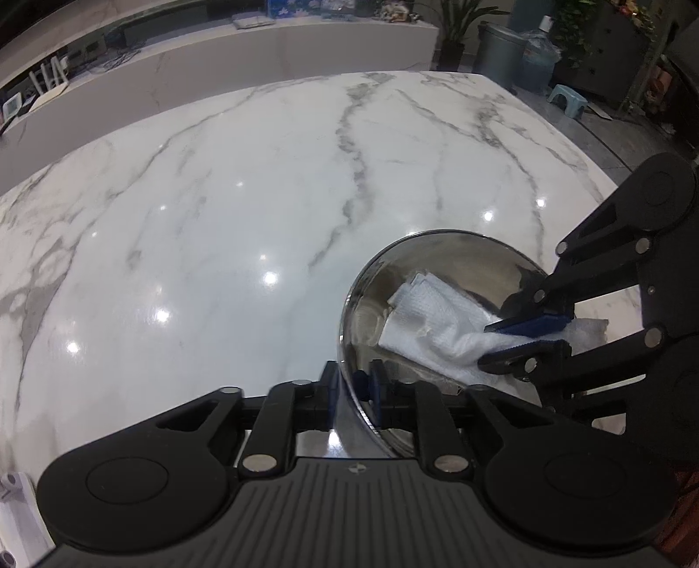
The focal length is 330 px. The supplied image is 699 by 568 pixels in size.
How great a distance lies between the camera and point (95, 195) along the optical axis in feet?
0.86

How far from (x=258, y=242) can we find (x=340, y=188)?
92mm

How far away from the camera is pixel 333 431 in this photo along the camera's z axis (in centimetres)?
17.4

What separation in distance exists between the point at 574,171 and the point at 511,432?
0.46 m

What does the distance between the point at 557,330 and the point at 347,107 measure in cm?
36.3

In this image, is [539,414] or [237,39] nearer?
[539,414]

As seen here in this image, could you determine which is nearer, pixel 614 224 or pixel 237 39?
pixel 614 224

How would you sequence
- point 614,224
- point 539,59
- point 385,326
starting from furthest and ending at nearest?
point 539,59 → point 385,326 → point 614,224

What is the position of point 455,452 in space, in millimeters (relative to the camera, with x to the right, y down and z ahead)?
(21, 35, 62)

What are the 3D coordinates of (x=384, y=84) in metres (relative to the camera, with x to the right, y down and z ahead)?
(0.044, -0.316, 0.427)

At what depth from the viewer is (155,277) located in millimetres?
217

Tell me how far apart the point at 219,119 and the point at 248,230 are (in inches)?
8.13

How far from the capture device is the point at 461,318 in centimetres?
17.2

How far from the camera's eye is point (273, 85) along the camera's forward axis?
0.40 meters

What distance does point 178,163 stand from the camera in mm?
291

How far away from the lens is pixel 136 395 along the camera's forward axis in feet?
0.56

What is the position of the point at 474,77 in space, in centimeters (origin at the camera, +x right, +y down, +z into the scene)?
(23.4, -42.1, 51.2)

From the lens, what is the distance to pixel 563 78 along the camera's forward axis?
159.7 cm

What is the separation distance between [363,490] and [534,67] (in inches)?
89.09

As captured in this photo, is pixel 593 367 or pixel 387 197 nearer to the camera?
pixel 593 367

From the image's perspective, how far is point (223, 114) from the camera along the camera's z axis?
1.144 feet

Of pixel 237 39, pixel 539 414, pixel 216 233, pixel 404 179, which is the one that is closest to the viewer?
pixel 539 414

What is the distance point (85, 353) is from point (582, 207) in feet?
1.72
